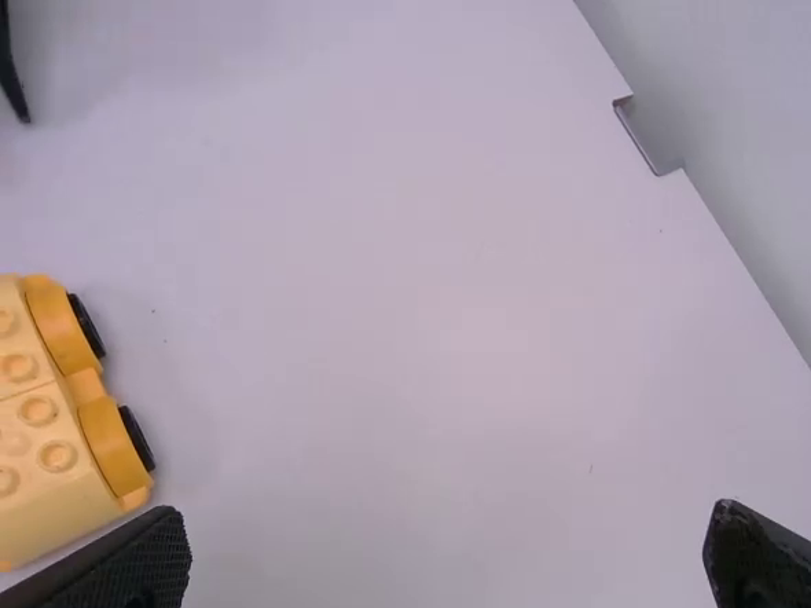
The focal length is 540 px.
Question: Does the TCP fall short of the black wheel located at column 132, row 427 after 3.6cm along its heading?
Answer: Yes

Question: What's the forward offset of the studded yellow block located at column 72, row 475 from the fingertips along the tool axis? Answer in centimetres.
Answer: 6.4cm

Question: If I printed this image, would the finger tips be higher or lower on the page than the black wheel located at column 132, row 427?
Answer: Lower

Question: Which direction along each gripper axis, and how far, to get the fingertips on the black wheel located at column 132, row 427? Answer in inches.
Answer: Left 4.5in, down 1.7in and forward 3.6in

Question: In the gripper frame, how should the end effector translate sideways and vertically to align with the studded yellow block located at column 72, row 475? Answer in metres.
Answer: Left 0.119m and down 0.042m

